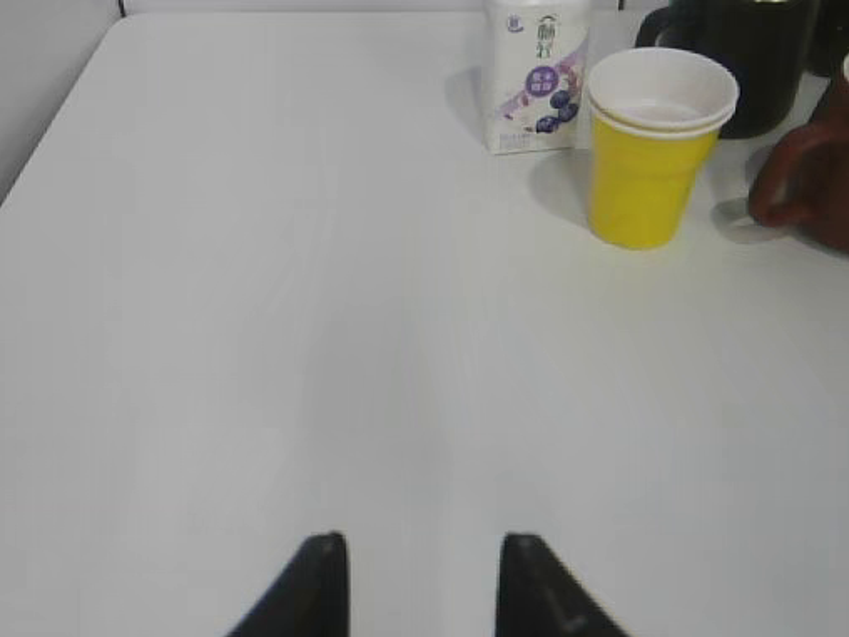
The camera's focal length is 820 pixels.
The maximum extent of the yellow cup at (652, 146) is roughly 99 millimetres.
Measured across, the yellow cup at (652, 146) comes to 58 millimetres.
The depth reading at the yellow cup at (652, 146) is 393 millimetres.
